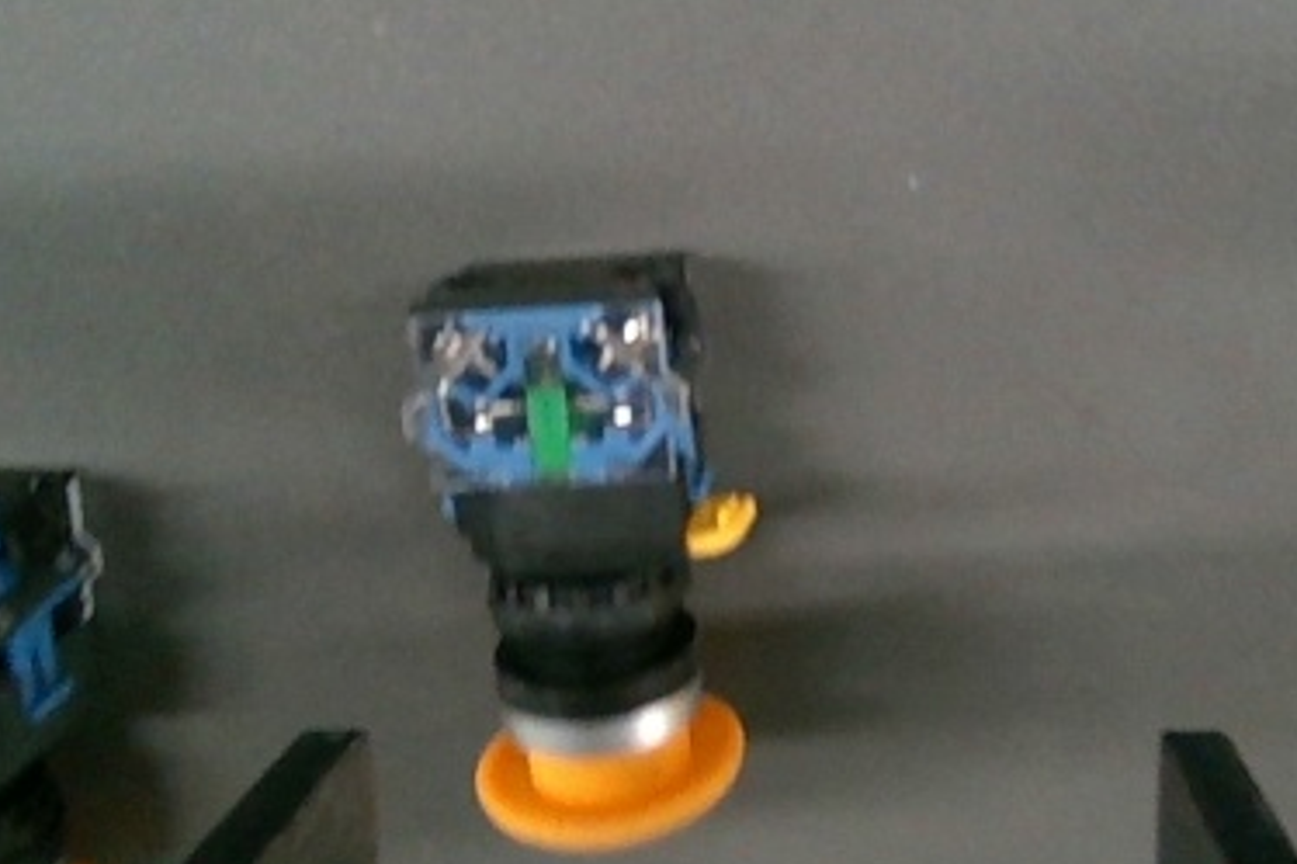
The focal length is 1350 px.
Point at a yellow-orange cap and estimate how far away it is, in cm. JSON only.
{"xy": [605, 803], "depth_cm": 19.2}
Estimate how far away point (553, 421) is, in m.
0.177
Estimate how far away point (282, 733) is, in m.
0.220
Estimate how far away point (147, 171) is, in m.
0.193
